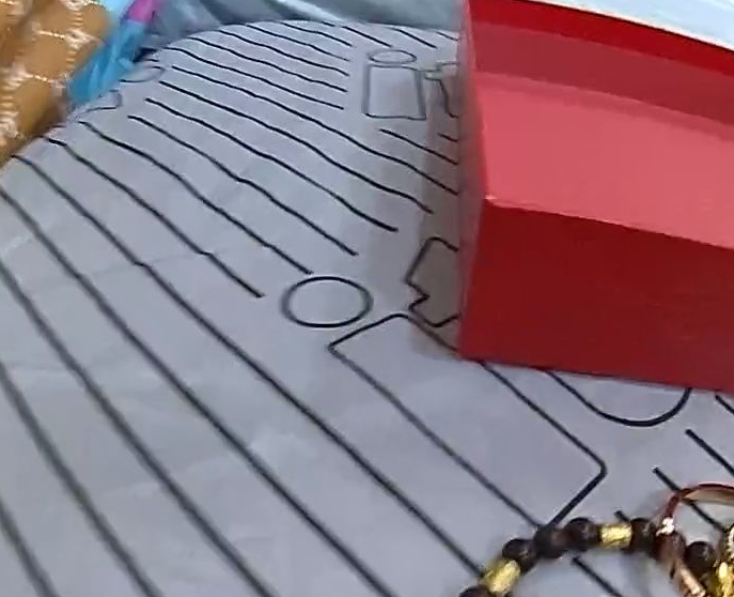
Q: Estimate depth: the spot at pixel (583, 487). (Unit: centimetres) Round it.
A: The camera is 15 centimetres from the spot at pixel (583, 487).
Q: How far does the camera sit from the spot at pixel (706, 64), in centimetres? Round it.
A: 33 centimetres or so.
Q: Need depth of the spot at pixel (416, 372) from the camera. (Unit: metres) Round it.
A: 0.17 metres.
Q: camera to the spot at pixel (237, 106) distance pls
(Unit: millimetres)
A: Estimated at 304 millimetres.
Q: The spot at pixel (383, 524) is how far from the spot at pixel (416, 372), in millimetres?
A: They're about 47 millimetres apart.
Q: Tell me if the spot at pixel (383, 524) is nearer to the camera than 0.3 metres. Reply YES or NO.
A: YES.
